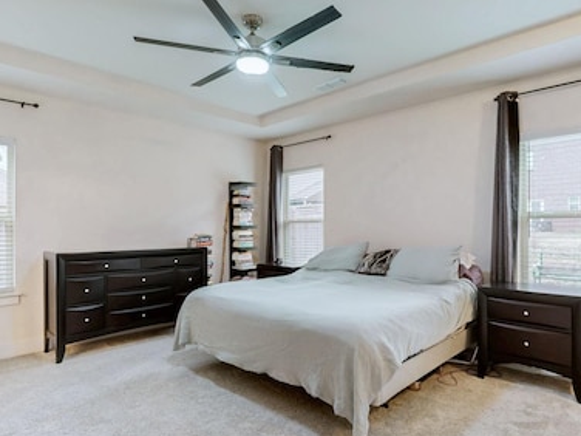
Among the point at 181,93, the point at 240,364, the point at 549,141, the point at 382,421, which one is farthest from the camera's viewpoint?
the point at 181,93

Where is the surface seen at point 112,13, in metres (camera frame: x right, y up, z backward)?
(-1.20, 1.38, -2.76)

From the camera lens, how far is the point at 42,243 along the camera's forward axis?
398cm

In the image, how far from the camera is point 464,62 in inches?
126

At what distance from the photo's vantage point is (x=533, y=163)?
3427 mm

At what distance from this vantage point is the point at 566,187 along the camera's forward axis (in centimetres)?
323

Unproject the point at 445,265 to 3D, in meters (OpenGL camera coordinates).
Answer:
(1.38, -0.42, -3.38)

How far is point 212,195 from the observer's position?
5.32m

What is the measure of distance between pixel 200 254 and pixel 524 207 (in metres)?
3.37

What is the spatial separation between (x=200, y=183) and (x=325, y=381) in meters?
3.58

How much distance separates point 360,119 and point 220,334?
3.07 metres

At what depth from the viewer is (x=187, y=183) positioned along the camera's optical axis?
5.08 m

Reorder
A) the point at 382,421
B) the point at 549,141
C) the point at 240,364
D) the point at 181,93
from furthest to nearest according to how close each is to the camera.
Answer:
the point at 181,93
the point at 549,141
the point at 240,364
the point at 382,421

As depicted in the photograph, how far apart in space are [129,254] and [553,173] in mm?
4004

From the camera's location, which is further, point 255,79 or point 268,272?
point 268,272

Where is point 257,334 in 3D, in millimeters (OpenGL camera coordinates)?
(-214, -780, -2607)

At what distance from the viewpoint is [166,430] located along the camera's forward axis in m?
2.30

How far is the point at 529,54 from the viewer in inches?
115

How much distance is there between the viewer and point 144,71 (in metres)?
3.77

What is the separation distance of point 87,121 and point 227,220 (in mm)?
2036

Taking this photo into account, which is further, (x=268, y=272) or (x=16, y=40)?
(x=268, y=272)

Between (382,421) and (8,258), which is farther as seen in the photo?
(8,258)

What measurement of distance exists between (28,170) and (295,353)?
3218mm
